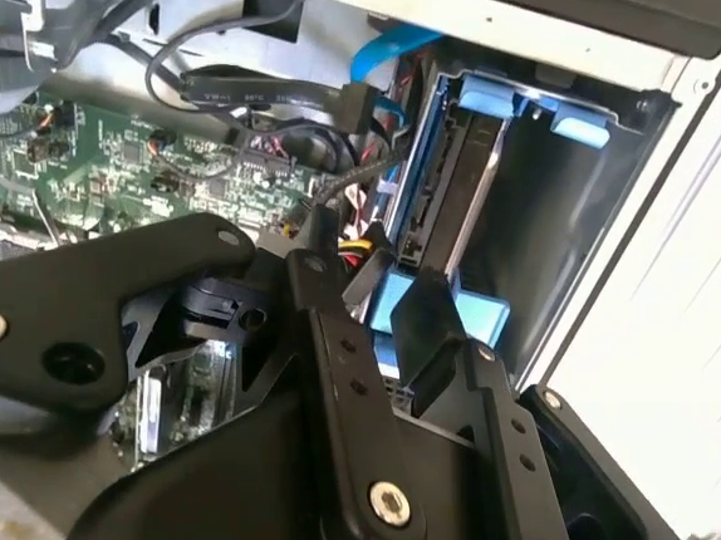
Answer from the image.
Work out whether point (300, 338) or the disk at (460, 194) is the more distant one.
disk at (460, 194)
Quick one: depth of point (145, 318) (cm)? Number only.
9.0
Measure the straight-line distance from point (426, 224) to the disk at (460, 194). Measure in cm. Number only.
1.6
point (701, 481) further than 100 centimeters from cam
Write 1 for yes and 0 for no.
0
